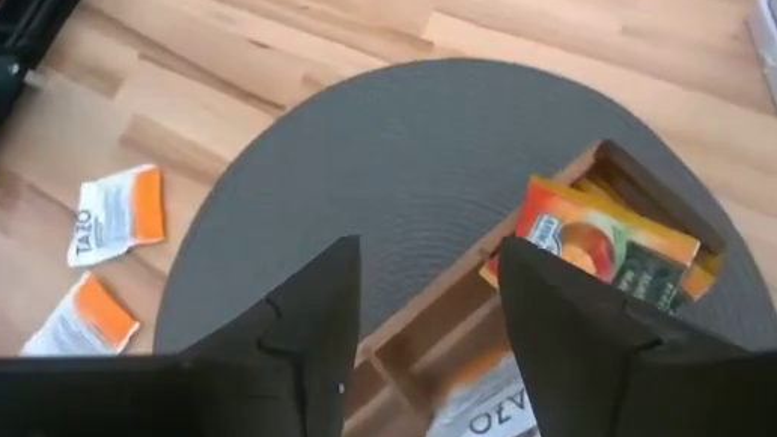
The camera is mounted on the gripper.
Q1. Should the end effector go left or right so it's aligned with the orange sachet located at (x=604, y=246)?
A: right B: left
A1. A

Q2. Please report the up or down distance, in the wrist camera image, between the gripper's pointing line and the white sachet located at (x=476, y=404).
A: up by 0.113 m B: down by 0.113 m
A2. B

Q3. How far away from the viewer does the orange sachet located at (x=604, y=246) sit?
A: 0.221 m B: 0.158 m C: 0.112 m D: 0.310 m
A3. A

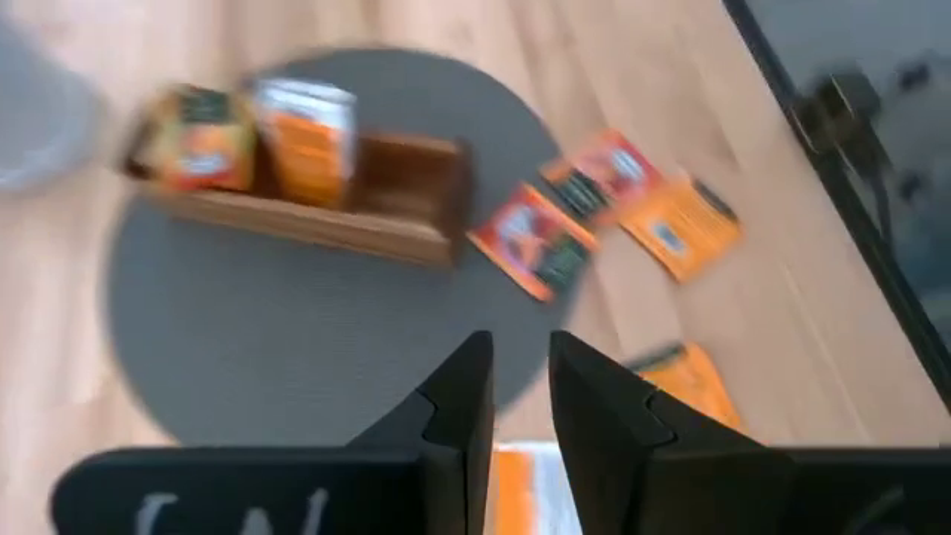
Q4. Should the end effector go left or right so it's aligned with the white-and-orange sachet located at (x=523, y=479)?
A: right B: left
A4. A

Q5. Please report the up or down distance, in the wrist camera image, between the gripper's pointing line and the white-and-orange sachet located at (x=523, y=479).
A: down by 0.172 m B: up by 0.172 m
A5. A

Q6. How far away from the viewer does the white-and-orange sachet located at (x=523, y=479) sit?
A: 0.304 m B: 0.148 m
A6. A

